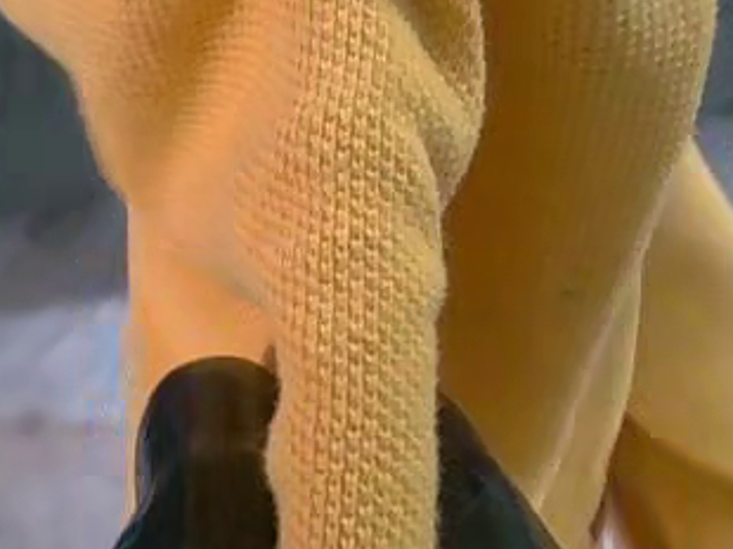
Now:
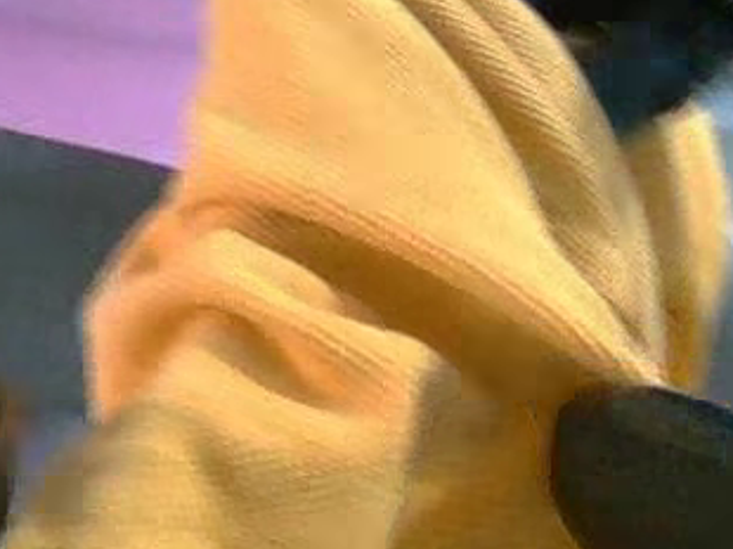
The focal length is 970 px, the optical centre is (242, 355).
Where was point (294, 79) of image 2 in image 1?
out of view
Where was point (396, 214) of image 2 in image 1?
out of view
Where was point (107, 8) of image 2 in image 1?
out of view
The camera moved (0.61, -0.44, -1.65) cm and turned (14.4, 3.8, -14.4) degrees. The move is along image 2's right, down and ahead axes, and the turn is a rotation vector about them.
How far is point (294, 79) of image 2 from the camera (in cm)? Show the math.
Match in image 1: out of view, so can't triangulate
Estimated depth: about 11.1 cm
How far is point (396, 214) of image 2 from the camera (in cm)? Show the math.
Match in image 1: out of view, so can't triangulate
Estimated depth: about 9.9 cm
